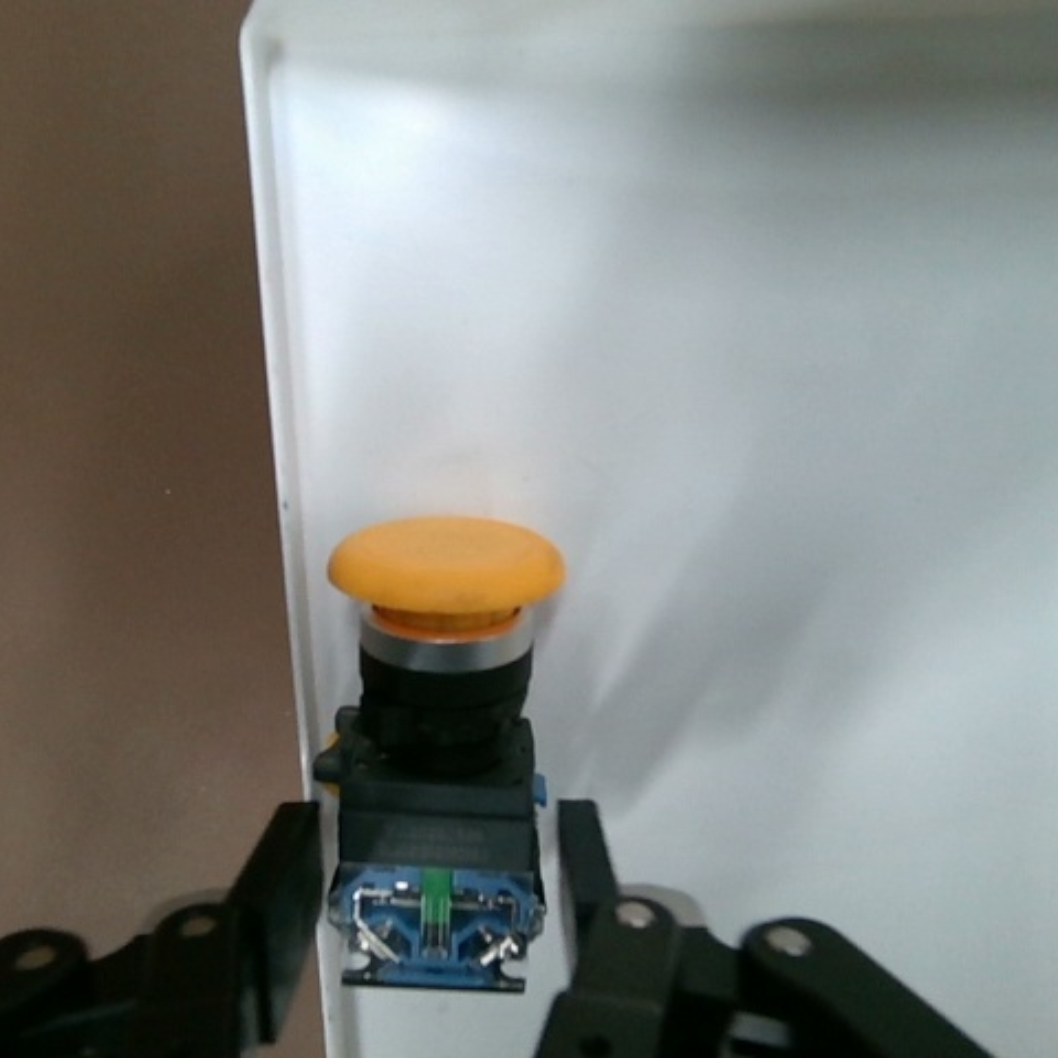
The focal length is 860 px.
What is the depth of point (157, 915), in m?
0.21
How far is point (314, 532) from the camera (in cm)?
16.7
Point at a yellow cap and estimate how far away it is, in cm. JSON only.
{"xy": [435, 574], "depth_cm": 13.3}
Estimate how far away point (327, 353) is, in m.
0.16
